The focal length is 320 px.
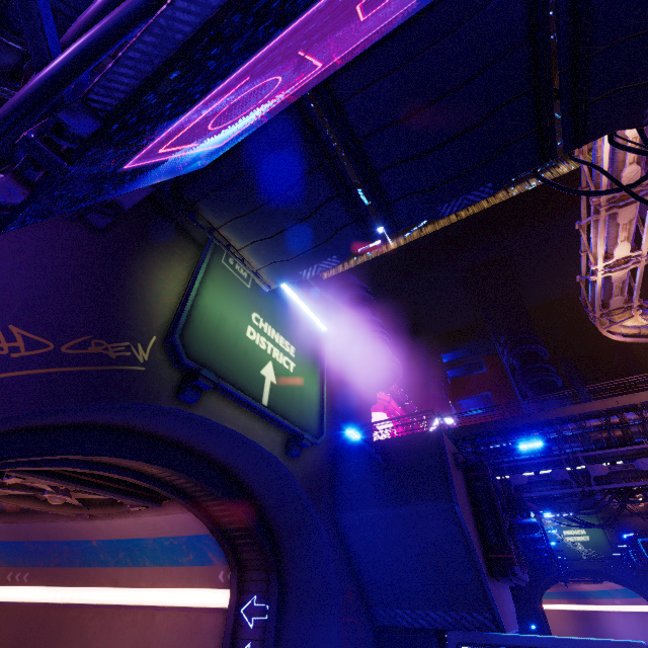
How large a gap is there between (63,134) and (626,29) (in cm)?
885

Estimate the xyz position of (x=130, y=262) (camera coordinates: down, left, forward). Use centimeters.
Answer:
(-168, 533, 891)

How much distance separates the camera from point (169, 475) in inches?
473

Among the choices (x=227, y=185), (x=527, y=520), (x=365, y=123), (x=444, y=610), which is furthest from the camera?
(x=527, y=520)

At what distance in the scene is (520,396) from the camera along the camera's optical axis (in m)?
60.1

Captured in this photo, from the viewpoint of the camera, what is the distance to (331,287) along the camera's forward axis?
22203mm

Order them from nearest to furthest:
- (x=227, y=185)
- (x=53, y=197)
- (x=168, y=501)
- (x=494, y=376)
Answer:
(x=53, y=197), (x=227, y=185), (x=168, y=501), (x=494, y=376)

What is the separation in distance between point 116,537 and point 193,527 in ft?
17.3

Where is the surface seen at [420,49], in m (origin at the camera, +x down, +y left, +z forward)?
(-5.02, -1.76, 5.91)

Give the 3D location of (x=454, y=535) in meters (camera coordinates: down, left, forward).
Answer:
(7.57, -4.67, 11.62)

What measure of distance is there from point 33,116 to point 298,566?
15546 mm

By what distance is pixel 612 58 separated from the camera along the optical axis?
6.02 m

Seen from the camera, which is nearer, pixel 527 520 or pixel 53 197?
pixel 53 197

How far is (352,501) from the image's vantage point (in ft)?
43.8

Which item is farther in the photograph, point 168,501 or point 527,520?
point 527,520

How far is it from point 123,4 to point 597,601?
295ft

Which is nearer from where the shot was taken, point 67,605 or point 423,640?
point 423,640

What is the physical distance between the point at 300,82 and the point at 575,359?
8936 cm

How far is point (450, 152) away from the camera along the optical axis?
7320 millimetres

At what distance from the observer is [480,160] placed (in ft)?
24.4

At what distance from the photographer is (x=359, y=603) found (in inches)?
512

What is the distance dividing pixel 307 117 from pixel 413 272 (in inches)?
2992

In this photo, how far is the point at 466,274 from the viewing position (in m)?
77.4
